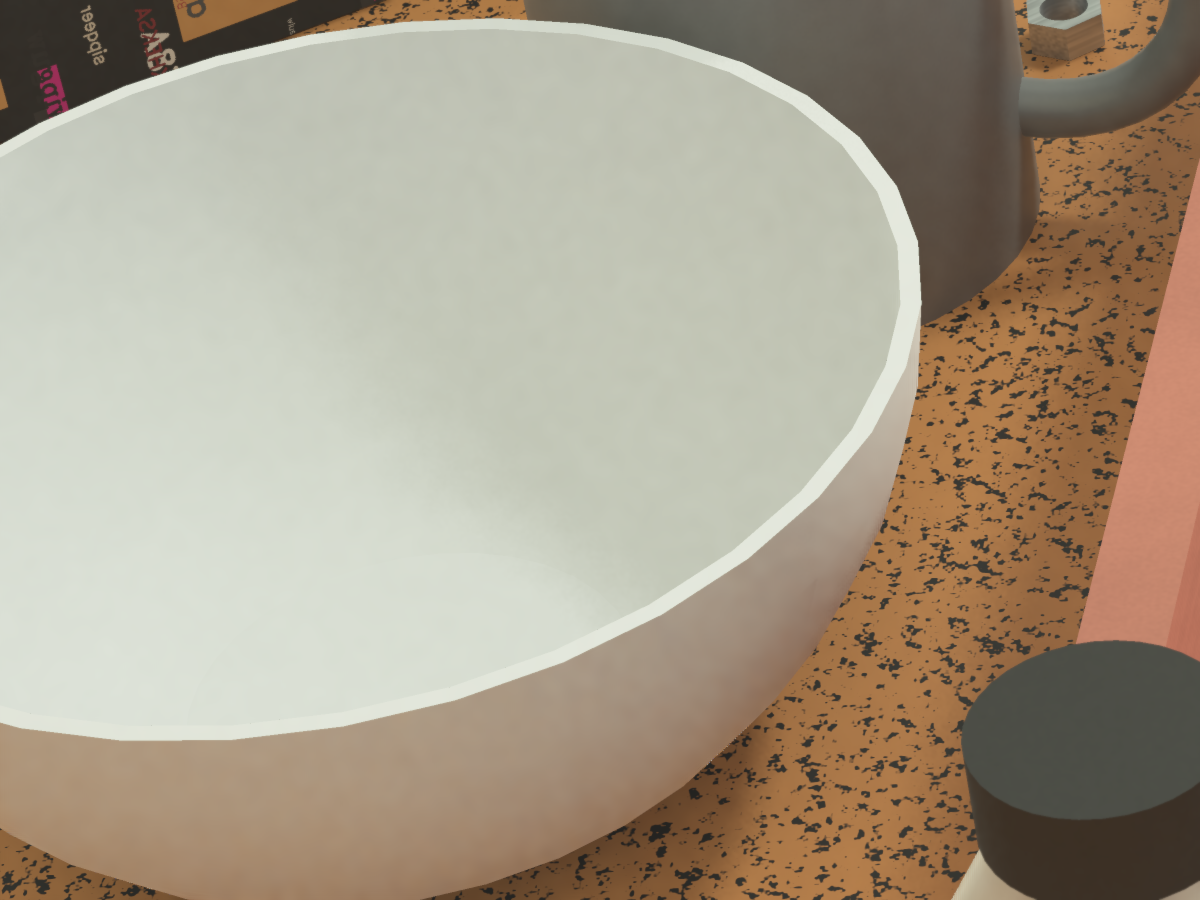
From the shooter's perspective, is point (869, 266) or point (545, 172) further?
point (545, 172)

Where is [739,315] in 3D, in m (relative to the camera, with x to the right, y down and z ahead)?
(0.022, -0.021, 0.816)

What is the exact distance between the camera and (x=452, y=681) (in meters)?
0.80

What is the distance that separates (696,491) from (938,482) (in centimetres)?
4.1

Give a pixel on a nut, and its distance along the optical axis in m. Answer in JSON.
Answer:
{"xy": [1065, 27], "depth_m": 0.917}

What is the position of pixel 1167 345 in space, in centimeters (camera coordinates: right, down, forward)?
(7.8, -1.4, 72.2)

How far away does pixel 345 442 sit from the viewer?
2.763 feet

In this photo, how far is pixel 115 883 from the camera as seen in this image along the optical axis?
78.6 cm

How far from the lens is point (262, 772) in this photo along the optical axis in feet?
2.30

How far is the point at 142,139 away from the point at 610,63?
2.99 inches

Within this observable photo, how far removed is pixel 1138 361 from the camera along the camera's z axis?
0.85 metres

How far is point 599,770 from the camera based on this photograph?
2.355ft

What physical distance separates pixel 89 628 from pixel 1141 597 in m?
0.20

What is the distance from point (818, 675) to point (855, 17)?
107 millimetres

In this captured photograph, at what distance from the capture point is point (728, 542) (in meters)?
0.81

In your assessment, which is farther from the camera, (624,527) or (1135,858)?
(624,527)

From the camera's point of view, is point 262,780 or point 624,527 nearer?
point 262,780

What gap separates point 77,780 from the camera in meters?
0.71
